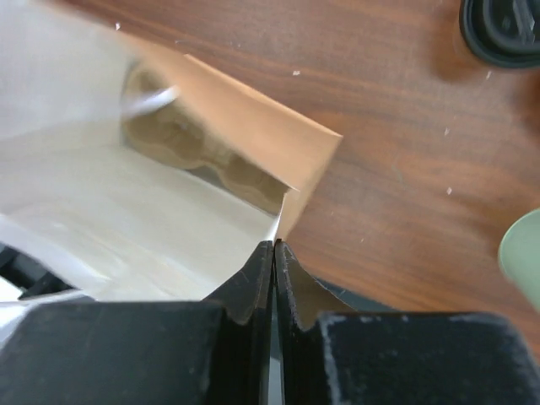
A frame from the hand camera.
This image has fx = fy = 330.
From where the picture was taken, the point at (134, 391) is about 0.029 m away.
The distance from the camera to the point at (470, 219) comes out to 0.368 m.
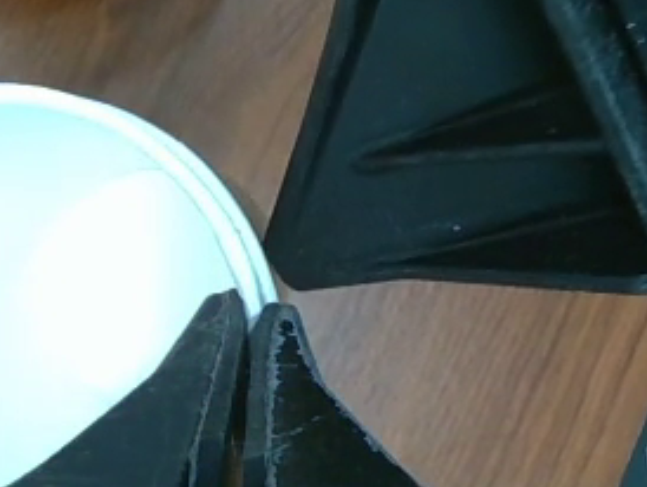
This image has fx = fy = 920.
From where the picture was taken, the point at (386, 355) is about 0.330 m away.
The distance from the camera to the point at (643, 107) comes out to 0.116 m.
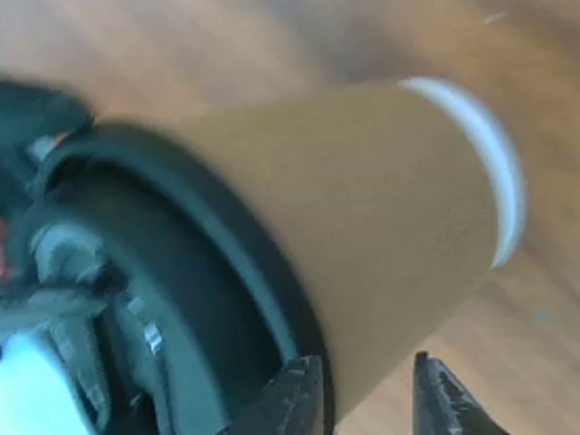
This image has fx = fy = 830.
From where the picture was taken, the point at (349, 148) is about 0.180 m away.
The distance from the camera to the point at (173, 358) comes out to 0.159 m.
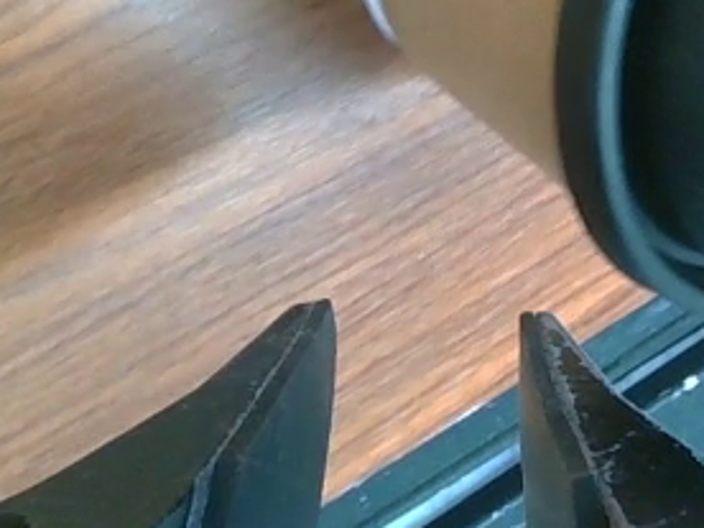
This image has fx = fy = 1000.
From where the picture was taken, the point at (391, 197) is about 0.225 m away.
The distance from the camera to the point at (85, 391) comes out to 0.212 m.
